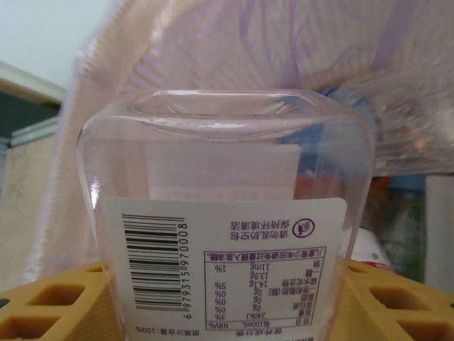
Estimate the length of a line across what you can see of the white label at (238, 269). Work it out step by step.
True size ≈ 5.0 cm
Edges: (115, 269), (332, 269)
Size in the image = 332 - 115 = 217 px
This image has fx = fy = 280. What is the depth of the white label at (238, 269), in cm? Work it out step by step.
Distance = focal length · true size / size in the image = 280 · 5.0 / 217 = 6.5 cm
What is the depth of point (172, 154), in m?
0.06
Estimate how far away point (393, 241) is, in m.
0.21
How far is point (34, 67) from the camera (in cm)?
58.6
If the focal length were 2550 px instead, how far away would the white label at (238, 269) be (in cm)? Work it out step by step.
Distance = focal length · true size / size in the image = 2550 · 5.0 / 217 = 58.8 cm
